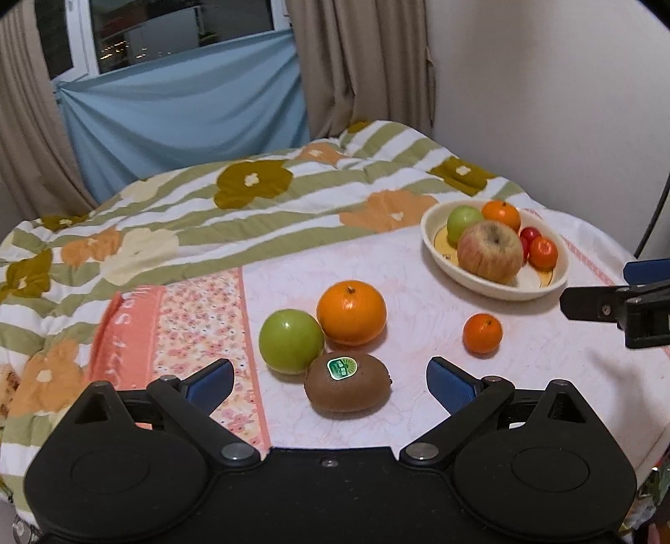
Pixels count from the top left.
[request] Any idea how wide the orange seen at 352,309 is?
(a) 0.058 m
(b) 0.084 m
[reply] a
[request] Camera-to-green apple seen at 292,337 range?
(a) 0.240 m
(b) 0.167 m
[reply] a
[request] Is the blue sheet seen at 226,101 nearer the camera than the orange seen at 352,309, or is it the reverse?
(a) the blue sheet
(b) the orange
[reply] b
